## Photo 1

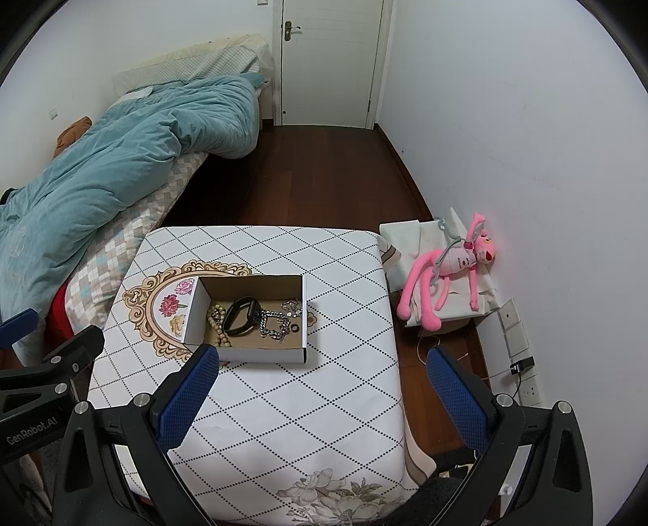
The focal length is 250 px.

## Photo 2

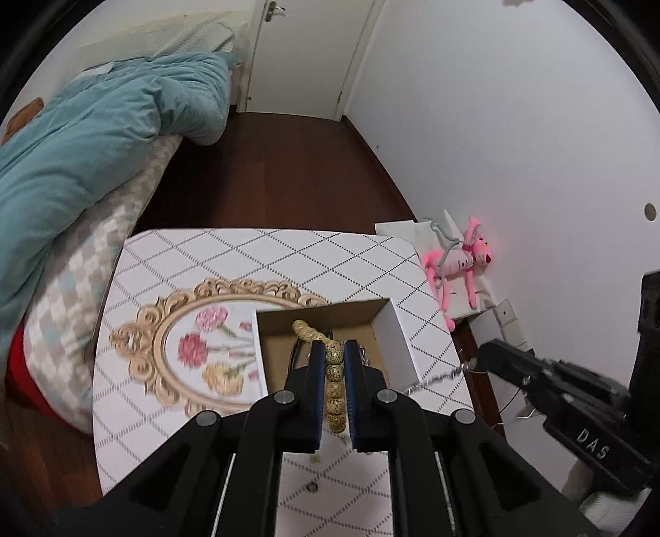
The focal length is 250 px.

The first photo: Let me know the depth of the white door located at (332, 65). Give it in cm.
around 153.5 cm

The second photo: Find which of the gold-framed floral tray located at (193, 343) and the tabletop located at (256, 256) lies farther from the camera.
the tabletop

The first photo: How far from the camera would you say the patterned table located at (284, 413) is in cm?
around 32.4 cm

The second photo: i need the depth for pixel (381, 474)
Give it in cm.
around 25.4 cm

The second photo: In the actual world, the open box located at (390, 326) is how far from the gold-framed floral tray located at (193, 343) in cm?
around 26.4 cm

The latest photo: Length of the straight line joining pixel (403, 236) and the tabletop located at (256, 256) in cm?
around 64.3 cm

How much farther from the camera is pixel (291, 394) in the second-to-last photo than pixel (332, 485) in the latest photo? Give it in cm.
10.8 cm

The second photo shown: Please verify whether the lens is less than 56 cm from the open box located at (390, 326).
yes

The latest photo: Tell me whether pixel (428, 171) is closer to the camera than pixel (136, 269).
no

